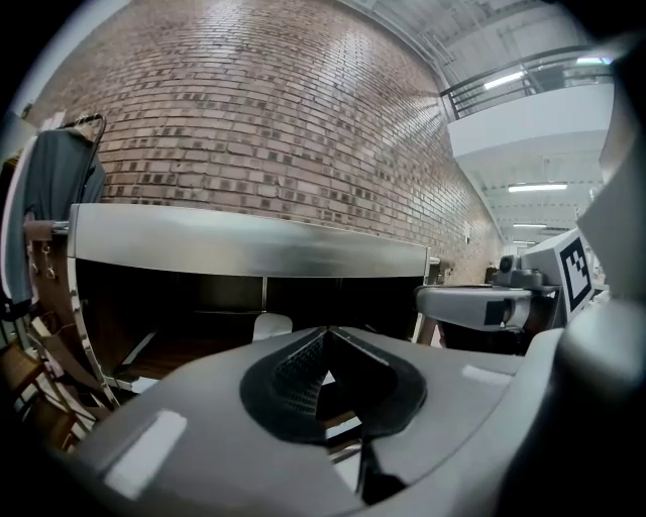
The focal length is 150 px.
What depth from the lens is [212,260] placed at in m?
0.165

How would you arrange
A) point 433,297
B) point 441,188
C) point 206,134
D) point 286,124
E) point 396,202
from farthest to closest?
point 441,188 > point 396,202 > point 286,124 > point 206,134 > point 433,297

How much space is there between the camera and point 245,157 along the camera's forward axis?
1.947 ft

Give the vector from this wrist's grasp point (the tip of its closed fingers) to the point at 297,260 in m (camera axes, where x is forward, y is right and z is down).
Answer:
(0.104, -0.046, -0.046)

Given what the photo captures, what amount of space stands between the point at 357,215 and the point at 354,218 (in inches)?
1.20

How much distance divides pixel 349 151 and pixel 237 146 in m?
0.630

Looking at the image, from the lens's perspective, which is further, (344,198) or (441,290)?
(344,198)

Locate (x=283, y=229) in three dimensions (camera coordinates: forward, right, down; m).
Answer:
(0.202, -0.056, -0.034)

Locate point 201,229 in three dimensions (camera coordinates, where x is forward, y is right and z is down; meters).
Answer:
(0.156, -0.151, -0.031)

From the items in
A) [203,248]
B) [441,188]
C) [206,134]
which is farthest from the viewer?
[441,188]

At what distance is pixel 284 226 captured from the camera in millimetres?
203

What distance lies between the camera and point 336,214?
0.820 meters

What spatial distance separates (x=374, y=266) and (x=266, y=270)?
194 millimetres

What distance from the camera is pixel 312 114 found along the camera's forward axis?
70.1 centimetres

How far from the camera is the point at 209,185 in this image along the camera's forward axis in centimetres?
54.1

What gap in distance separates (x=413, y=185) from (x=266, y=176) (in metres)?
1.167

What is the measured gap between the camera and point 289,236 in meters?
0.207

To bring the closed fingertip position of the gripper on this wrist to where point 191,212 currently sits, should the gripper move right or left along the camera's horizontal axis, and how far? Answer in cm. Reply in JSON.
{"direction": "left", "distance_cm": 17.1}

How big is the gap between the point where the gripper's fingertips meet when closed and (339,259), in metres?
0.145

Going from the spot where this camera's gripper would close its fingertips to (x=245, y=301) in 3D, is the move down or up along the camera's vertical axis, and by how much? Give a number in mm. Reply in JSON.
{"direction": "down", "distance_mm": 139}

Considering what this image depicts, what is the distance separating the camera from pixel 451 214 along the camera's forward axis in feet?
5.243

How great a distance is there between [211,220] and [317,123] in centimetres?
91.4

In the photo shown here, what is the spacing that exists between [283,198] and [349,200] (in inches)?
15.02

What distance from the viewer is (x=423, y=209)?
1233 mm

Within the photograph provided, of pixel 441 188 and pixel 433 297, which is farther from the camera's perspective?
pixel 441 188

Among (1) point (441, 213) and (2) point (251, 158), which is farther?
(1) point (441, 213)

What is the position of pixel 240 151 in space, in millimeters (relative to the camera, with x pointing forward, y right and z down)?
(580, -389, -480)
